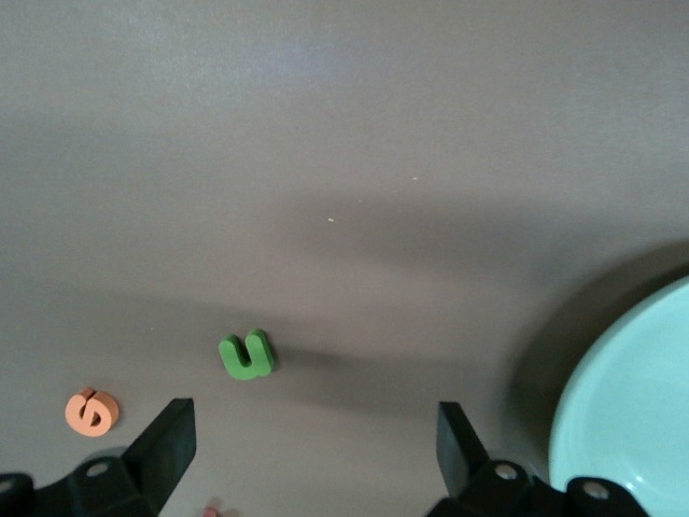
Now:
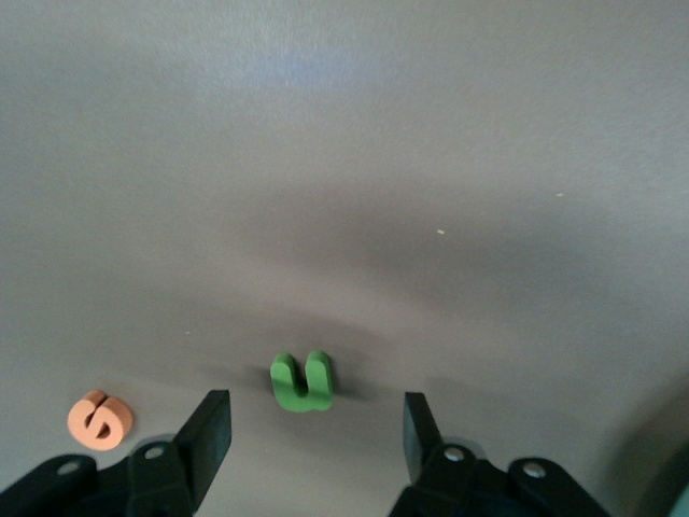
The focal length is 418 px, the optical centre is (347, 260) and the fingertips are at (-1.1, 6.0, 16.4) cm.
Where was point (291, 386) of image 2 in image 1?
[237, 359]
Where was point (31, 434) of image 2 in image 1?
[37, 430]
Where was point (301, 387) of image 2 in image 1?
[245, 359]
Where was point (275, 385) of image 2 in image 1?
[224, 360]
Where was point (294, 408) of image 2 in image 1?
[242, 377]
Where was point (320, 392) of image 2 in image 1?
[261, 361]
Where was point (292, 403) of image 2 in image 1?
[240, 373]
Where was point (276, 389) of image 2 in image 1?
[225, 363]
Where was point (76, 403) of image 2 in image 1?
[71, 398]
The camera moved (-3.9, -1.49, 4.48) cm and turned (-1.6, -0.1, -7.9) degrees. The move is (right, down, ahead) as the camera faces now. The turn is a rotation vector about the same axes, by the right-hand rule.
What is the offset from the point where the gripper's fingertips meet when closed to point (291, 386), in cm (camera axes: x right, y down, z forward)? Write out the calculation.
In image 1: (237, 359)
Lens distortion: small
Corrected for the turn = (237, 359) rotated by (1.6, 0.1, 7.9) degrees = (227, 331)
Shift in x = 227 - 291 = -64 px
Pixels from centre = 227 - 347 = -120 px
Depth = (focal length × move right - pixels from centre × move ahead) / shift = (418 × (-3.9) - (-120) × 4.48) / (-64) = (-1630.2 - (-537.6)) / (-64) = -1092.6 / (-64) = 17.1 cm
Right of the camera = (x - centre x) × depth / focal length = (291 - 347) × 17.1 / 418 = -2.3 cm
Down from the camera = (y - centre y) × depth / focal length = (386 - 260) × 17.1 / 418 = 5.2 cm
Offset = (right, down, depth) - fingertips = (-2.3, 5.2, 17.1) - (-1.1, 6.0, 16.4) = (-1.2, -0.8, 0.7) cm
Between the fingers? maybe
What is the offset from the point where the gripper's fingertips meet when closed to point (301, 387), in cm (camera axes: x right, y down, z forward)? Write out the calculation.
In image 1: (245, 359)
Lens distortion: small
Corrected for the turn = (245, 359) rotated by (1.6, 0.1, 7.9) degrees = (235, 332)
Shift in x = 235 - 301 = -66 px
Pixels from centre = 235 - 347 = -112 px
Depth = (focal length × move right - pixels from centre × move ahead) / shift = (418 × (-3.9) - (-112) × 4.48) / (-66) = (-1630.2 - (-501.76)) / (-66) = -1128.44 / (-66) = 17.1 cm
Right of the camera = (x - centre x) × depth / focal length = (301 - 347) × 17.1 / 418 = -1.9 cm
Down from the camera = (y - centre y) × depth / focal length = (387 - 260) × 17.1 / 418 = 5.2 cm
Offset = (right, down, depth) - fingertips = (-1.9, 5.2, 17.1) - (-1.1, 6.0, 16.4) = (-0.8, -0.8, 0.7) cm
Between the fingers? maybe
